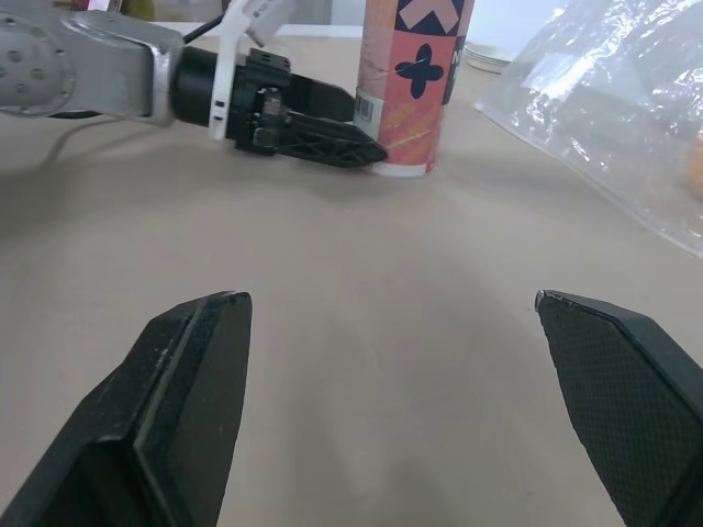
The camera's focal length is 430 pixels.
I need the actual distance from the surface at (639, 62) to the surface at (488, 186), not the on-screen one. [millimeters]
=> 196
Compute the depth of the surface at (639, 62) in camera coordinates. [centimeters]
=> 36.4
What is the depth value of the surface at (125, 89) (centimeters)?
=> 26.0
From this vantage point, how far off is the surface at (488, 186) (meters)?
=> 0.313
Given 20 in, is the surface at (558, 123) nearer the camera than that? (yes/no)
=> Yes
